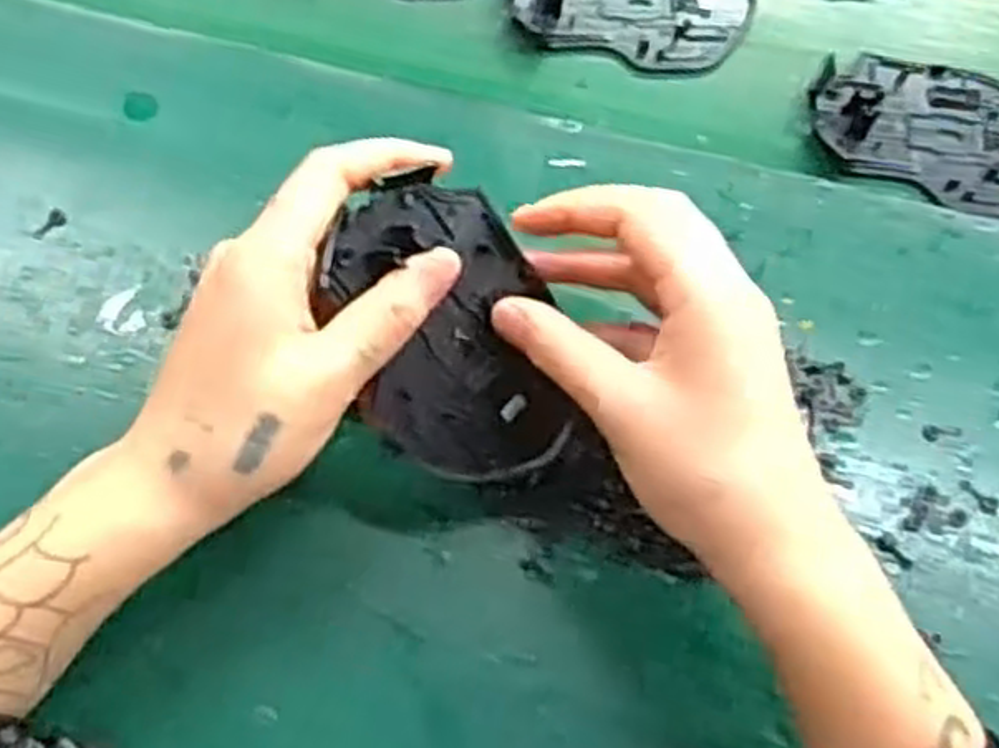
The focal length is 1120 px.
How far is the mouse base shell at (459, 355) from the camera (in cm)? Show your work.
Edge pixels: (380, 180), (510, 485)
Real size: about 11.4 cm
Size in the image = sqrt((510 - 380)^2 + (485 - 180)^2) = 332 px
Depth = focal length * real size / size in the image = 1120 * 11.4 / 332 = 38.5 cm
